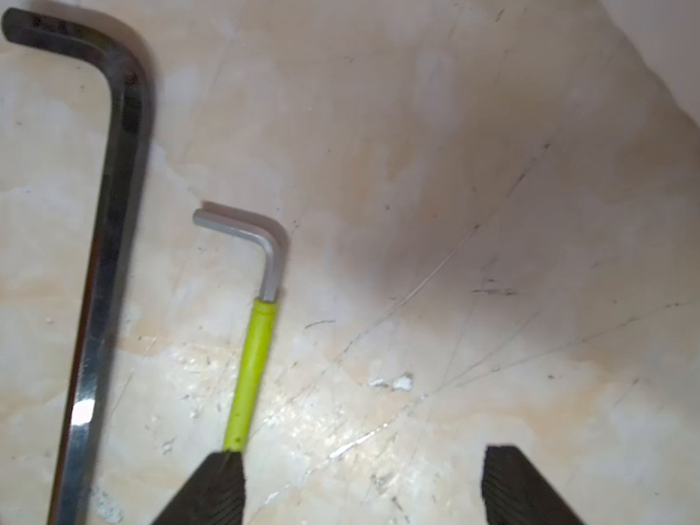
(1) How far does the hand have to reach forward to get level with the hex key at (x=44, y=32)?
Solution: Approximately 8.3 cm.
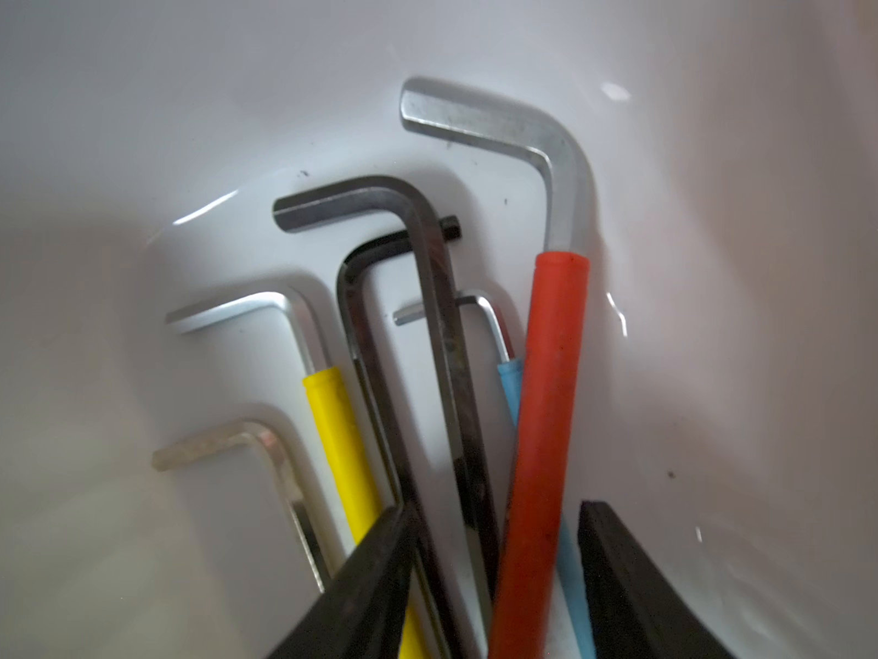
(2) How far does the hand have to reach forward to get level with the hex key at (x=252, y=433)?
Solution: Approximately 1.7 cm.
